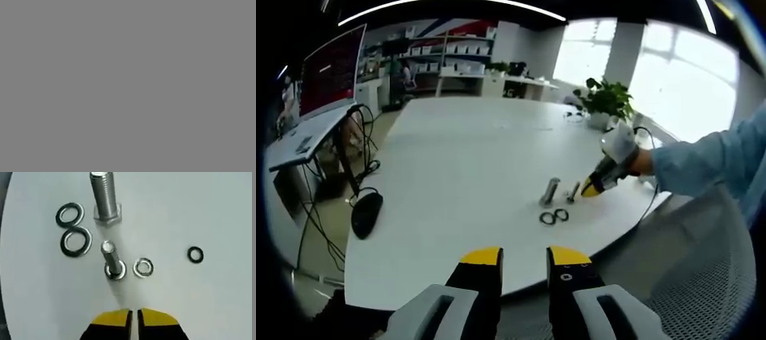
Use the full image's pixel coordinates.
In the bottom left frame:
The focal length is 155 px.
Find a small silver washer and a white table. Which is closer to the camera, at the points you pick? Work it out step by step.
Small silver washer: pixel (143, 267), depth ≈ 14.9 cm
White table: pixel (234, 175), depth ≈ 21.5 cm
Compare the depths: 14.9 < 21.5
Closer to the camera: small silver washer
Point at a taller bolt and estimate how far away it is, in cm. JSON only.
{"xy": [105, 193], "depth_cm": 12.7}
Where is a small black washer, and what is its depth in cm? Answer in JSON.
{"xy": [196, 255], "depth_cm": 15.3}
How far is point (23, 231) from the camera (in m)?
0.17
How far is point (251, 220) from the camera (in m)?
0.17
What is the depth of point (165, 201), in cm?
18.3
